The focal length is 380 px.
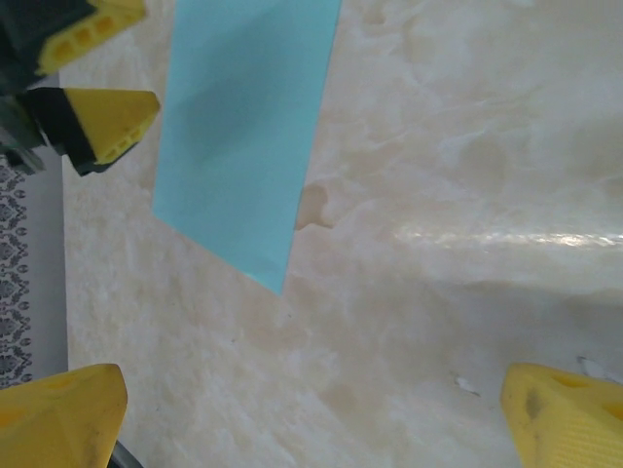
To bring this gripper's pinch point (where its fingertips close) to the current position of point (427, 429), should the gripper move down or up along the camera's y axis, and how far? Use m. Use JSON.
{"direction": "down", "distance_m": 0.058}

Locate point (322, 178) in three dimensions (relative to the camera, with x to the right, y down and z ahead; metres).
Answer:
(0.006, -0.035, 0.226)

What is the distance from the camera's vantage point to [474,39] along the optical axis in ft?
0.538

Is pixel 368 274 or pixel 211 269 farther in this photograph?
pixel 211 269

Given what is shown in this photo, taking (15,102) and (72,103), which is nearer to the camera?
(15,102)

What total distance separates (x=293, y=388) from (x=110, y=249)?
0.322 m

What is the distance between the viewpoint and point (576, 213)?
142 mm

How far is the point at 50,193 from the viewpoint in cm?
61.9

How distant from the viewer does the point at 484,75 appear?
0.532 feet

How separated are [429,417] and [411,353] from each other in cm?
3.1

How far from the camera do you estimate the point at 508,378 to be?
0.093m

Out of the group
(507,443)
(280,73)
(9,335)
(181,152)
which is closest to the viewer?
(507,443)

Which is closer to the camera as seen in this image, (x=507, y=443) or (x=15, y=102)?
(x=507, y=443)

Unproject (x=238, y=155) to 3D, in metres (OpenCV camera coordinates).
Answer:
(-0.054, -0.060, 0.280)

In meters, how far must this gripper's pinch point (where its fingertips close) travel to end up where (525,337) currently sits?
0.107

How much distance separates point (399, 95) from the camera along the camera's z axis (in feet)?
0.622

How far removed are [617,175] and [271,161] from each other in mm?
185

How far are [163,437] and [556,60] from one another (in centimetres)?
43.2

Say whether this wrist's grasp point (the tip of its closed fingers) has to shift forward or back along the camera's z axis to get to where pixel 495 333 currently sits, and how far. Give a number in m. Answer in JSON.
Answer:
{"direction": "forward", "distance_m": 0.070}

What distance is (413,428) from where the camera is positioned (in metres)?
0.192

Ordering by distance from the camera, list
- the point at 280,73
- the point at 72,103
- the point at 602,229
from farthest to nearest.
the point at 72,103, the point at 280,73, the point at 602,229

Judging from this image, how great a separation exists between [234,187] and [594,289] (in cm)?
22.4

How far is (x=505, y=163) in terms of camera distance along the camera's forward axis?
15.8cm

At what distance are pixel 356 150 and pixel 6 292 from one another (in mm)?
633

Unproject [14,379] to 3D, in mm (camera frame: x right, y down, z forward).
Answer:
(-465, 221, 592)

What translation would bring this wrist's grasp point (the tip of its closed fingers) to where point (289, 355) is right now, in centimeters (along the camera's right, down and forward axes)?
(-1.5, 4.1, 15.8)

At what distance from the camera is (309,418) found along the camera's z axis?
0.241 meters
